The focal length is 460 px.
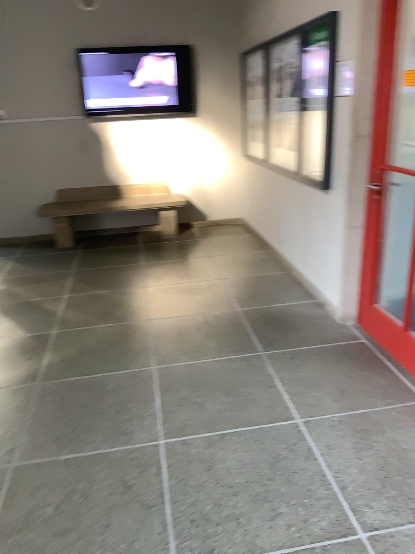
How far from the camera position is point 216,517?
1.80m

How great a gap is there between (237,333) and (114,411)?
1075 millimetres

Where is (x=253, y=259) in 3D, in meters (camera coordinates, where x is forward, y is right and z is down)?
(4.63, 0.45, -0.16)

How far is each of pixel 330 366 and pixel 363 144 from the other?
4.33 feet

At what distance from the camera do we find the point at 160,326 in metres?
3.36

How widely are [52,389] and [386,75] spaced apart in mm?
2571

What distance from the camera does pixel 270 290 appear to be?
3.88 m

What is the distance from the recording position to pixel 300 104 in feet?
11.7

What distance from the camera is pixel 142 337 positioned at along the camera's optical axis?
322cm

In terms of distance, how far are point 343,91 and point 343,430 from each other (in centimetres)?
198

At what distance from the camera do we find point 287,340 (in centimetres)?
309

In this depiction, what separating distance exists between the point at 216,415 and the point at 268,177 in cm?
292

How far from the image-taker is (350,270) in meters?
3.09

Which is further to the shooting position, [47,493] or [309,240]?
[309,240]

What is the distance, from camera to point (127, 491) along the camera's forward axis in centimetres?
194

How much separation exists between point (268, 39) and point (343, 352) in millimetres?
2981

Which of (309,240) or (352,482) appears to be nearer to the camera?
(352,482)

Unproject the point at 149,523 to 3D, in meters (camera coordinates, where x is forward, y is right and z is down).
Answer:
(1.79, -0.23, 0.96)

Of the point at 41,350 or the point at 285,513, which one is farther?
the point at 41,350

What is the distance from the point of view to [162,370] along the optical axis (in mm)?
2809

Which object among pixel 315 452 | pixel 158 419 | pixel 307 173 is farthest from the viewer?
pixel 307 173

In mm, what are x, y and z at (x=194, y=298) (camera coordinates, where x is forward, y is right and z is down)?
(3799, -114, 191)

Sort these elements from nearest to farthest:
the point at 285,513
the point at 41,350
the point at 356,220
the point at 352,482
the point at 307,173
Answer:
the point at 285,513 → the point at 352,482 → the point at 356,220 → the point at 41,350 → the point at 307,173
